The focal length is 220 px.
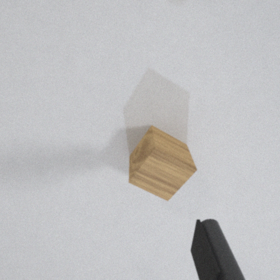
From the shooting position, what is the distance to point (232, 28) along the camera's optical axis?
0.15 meters

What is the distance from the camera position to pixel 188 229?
239 mm

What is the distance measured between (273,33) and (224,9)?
0.04 metres

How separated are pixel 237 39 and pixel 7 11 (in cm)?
14.7

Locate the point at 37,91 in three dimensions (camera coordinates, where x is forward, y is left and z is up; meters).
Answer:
(0.161, 0.076, 0.036)

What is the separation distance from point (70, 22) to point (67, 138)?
0.09 metres

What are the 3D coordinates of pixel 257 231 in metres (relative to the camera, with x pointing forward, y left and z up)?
(0.242, -0.122, -0.096)

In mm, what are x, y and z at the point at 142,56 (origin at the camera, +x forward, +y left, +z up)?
(152, -2, 56)

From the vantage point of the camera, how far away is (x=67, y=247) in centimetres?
25.1

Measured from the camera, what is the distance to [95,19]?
5.50 inches

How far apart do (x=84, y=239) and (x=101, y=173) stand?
95mm

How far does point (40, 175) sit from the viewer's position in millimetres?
199

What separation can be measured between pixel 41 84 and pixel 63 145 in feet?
0.17

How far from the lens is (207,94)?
0.546 feet

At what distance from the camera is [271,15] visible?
0.14 metres

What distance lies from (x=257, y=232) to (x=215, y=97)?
162mm

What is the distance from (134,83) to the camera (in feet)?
0.53

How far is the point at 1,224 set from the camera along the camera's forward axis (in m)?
0.23

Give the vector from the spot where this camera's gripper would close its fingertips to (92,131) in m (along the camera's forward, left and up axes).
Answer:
(0.069, 0.015, 0.054)
